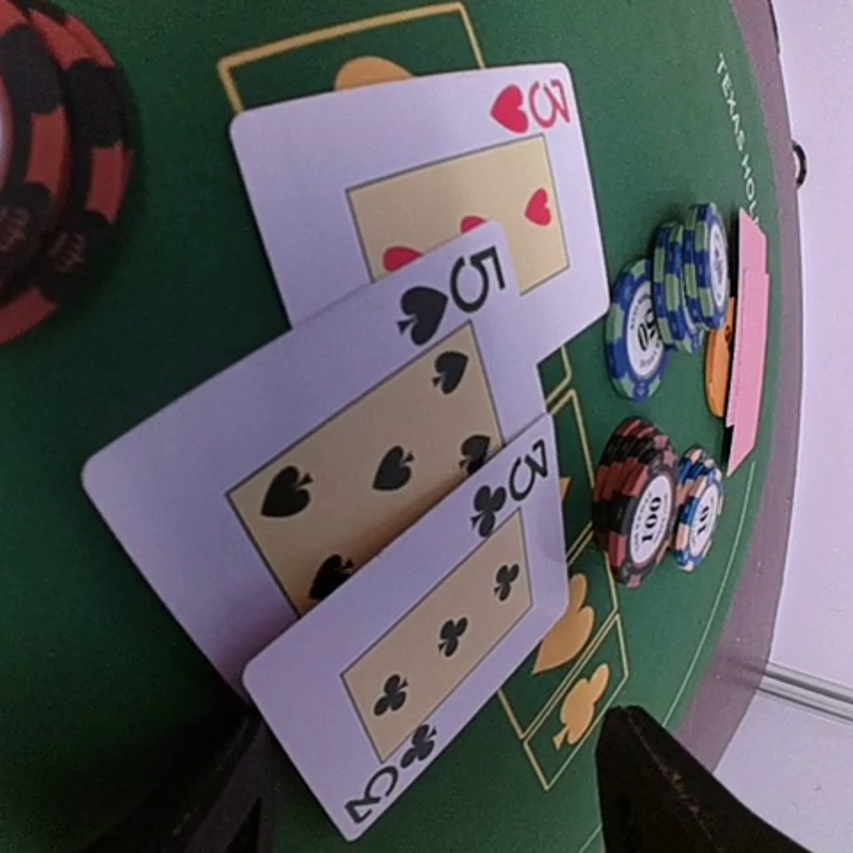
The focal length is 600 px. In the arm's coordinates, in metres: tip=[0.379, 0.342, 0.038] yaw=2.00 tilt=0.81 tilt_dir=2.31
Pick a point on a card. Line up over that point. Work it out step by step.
Card: pixel (374, 683)
Spot straight below the gripper: (361, 696)
Error right in the picture: about 0.003 m
Error up in the picture: about 0.002 m
Picture right, in the arm's axes = (cos(yaw), sin(yaw)) = (cos(2.00), sin(2.00)) = (-0.416, 0.909)
Picture up, in the arm's axes = (-sin(yaw), cos(yaw)) = (-0.909, -0.416)
Move = error right * picture right + error up * picture up = 0.003 * (-0.416, 0.909) + 0.002 * (-0.909, -0.416) = (-0.003, 0.002) m
New position = tip + move = (0.379, 0.342) + (-0.003, 0.002) = (0.376, 0.344) m
Length of the move = sqrt((-0.003)^2 + 0.002^2) = 0.004 m
Lined up already (within 0.02 m)? 0.004 < 0.02, so yes
